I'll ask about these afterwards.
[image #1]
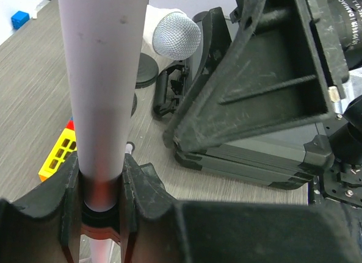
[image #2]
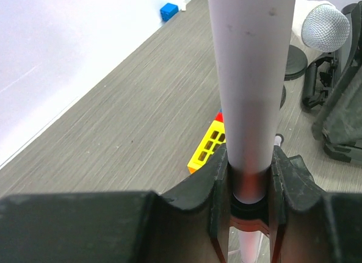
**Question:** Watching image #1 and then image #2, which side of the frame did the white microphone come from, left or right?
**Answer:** left

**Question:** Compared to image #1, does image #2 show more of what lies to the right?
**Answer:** no

